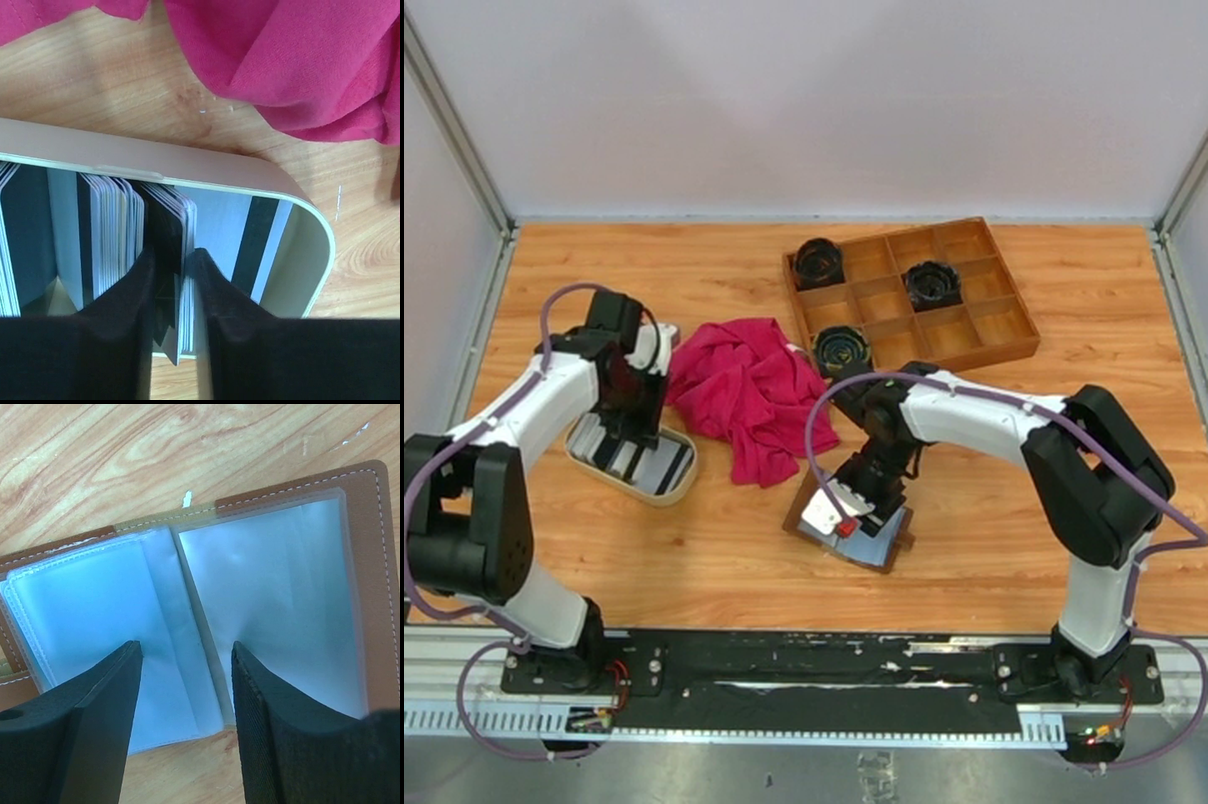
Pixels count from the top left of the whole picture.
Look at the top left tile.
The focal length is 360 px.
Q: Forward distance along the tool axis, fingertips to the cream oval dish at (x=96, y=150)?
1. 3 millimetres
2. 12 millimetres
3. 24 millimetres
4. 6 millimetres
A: 3
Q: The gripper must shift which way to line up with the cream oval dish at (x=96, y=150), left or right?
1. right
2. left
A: 2
